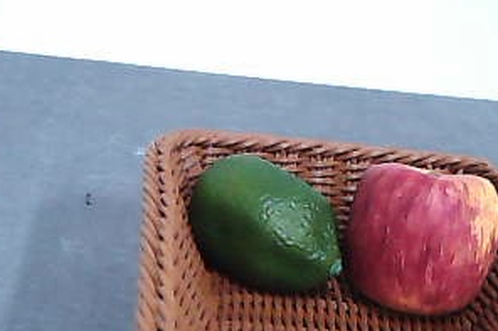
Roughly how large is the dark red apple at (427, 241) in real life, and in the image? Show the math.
Real size ≈ 6.7 cm
Edges: (348, 229), (496, 252)
Size in the image = √((496 - 348)² + (252 - 229)²) = 150 px
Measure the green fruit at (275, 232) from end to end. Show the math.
Real size ≈ 7.8 cm
Edges: (194, 192), (340, 265)
Size in the image = √((340 - 194)² + (265 - 192)²) = 163 px
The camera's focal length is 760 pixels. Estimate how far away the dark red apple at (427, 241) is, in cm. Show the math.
Distance from the camera = focal length · real size / size in the image = 760 · 6.7 / 150 = 33.9 cm
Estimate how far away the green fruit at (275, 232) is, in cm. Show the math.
Distance from the camera = focal length · real size / size in the image = 760 · 7.8 / 163 = 36.4 cm
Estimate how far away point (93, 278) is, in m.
0.388
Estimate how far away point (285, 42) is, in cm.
70.4
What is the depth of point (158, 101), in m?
0.626
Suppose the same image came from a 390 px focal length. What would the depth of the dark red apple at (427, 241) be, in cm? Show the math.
Distance from the camera = focal length · real size / size in the image = 390 · 6.7 / 150 = 17.4 cm
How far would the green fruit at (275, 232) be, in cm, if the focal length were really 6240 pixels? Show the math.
Distance from the camera = focal length · real size / size in the image = 6240 · 7.8 / 163 = 298.6 cm
